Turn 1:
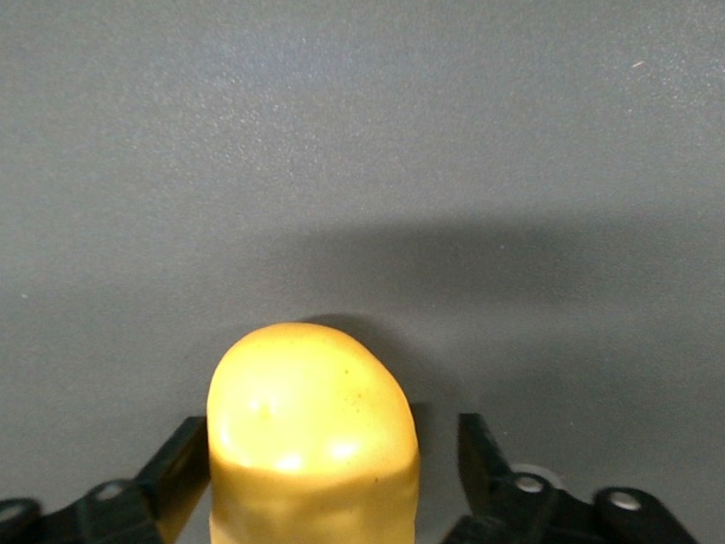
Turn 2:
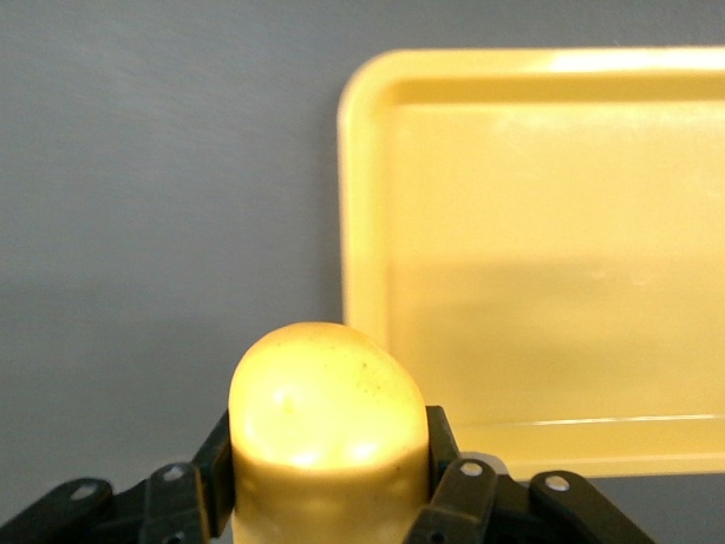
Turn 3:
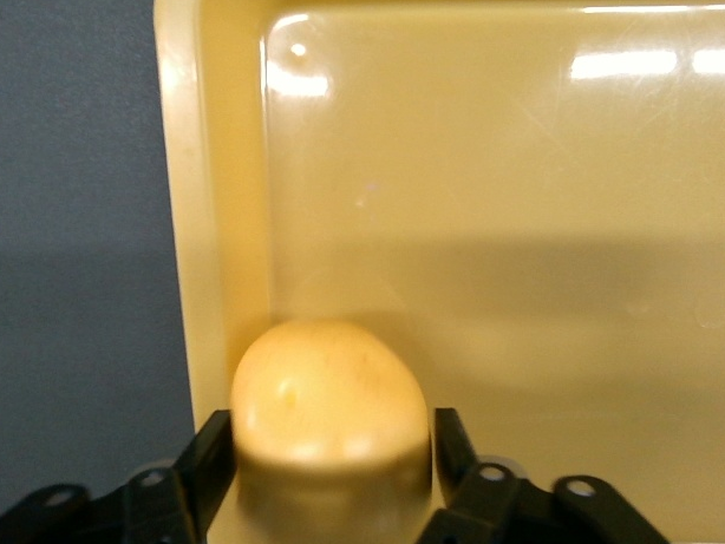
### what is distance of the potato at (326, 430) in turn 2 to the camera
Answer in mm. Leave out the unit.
130

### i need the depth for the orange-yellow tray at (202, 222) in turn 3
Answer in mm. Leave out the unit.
151

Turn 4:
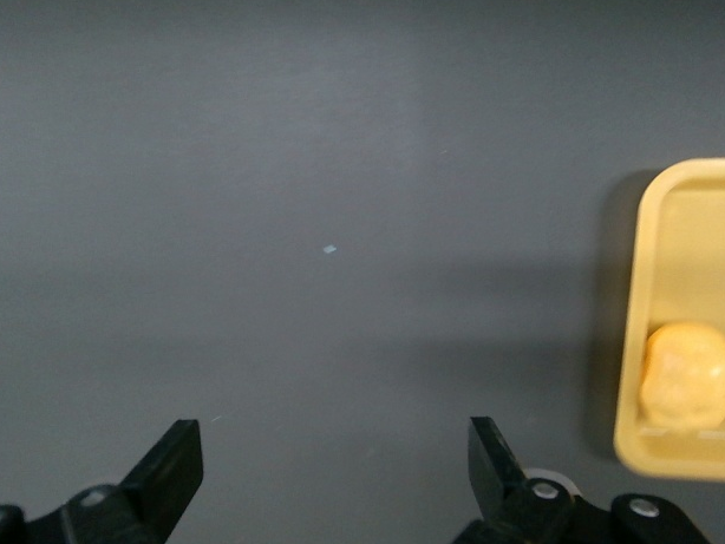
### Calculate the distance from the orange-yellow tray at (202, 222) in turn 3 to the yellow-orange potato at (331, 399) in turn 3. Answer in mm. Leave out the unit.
71

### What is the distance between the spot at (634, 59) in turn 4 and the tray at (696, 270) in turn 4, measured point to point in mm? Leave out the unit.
178

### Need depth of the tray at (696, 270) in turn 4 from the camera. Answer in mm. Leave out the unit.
374

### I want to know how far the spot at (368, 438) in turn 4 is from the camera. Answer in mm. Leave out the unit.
448

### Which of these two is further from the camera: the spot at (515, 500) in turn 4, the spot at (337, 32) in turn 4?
spot at (337, 32) in turn 4

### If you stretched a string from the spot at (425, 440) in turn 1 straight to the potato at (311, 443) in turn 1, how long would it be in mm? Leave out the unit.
65

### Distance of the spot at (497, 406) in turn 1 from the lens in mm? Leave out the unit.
163

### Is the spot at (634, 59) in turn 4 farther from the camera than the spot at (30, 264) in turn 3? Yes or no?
yes

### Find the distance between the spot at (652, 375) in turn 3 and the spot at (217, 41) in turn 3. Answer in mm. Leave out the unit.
203

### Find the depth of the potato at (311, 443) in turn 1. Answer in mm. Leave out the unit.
116

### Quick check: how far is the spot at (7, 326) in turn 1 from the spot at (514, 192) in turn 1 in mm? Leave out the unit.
185

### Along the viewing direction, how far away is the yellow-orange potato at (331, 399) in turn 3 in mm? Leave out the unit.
133

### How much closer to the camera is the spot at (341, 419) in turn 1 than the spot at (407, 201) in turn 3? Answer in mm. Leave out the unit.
54

